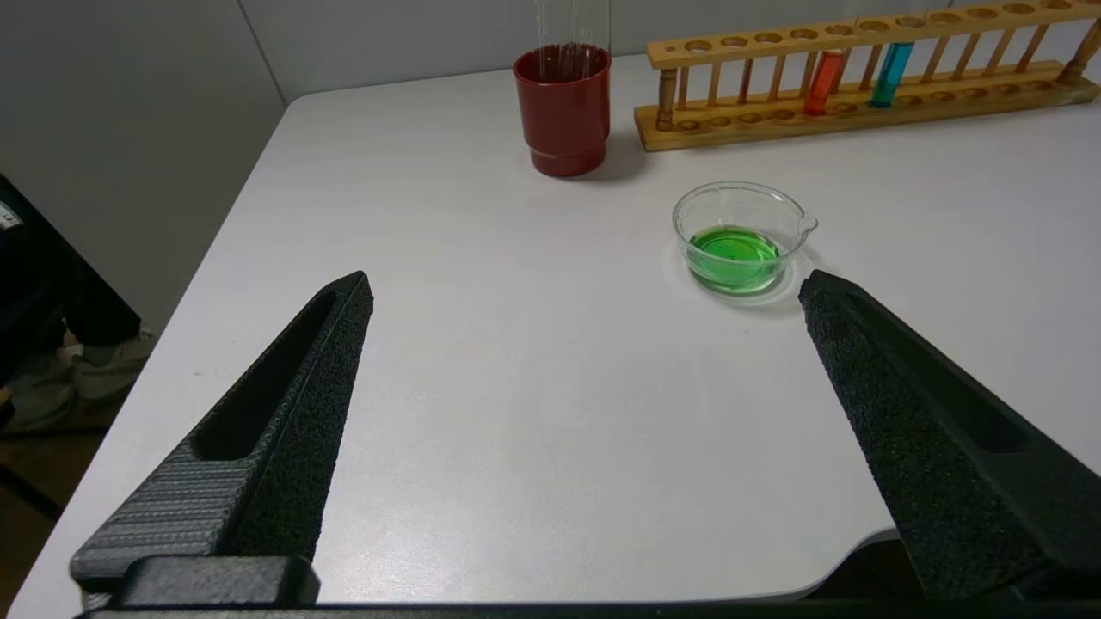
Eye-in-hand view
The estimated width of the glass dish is 84 mm.
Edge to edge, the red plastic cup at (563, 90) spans 74 mm.
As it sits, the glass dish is 34 mm tall.
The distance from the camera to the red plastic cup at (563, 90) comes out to 432 mm.
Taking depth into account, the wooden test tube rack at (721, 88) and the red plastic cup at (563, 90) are 230 mm apart.
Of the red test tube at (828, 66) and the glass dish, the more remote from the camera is the red test tube.
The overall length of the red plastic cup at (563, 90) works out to 112 mm.
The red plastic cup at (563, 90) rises 89 mm from the table.
